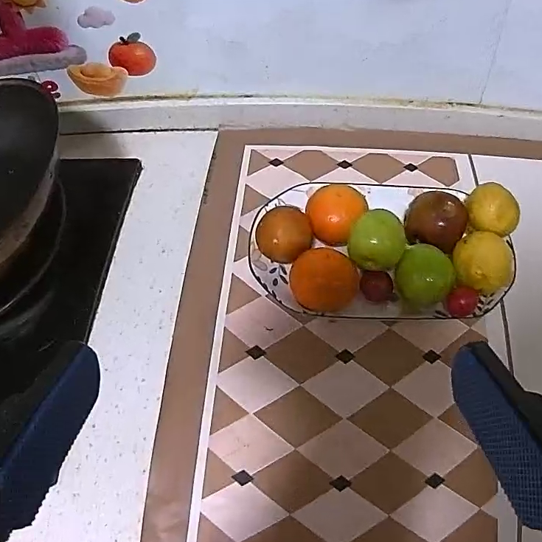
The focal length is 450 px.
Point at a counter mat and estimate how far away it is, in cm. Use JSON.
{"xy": [344, 437], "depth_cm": 35.7}
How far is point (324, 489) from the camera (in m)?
0.330
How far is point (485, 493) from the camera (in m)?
0.312
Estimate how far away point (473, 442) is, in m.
0.342
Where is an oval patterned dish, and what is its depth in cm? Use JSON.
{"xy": [270, 268], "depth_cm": 44.5}
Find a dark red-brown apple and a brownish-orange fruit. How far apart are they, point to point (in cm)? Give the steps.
Dark red-brown apple: pixel (435, 222), depth ≈ 41.6 cm
Brownish-orange fruit: pixel (283, 231), depth ≈ 41.8 cm
Offset across the image ≈ 14.7 cm
Depth offset = 41.8 - 41.6 = 0.2 cm
Distance = sqrt(offset across the image^2 + depth offset^2) = sqrt(14.7^2 + 0.2^2) = 14.7 cm
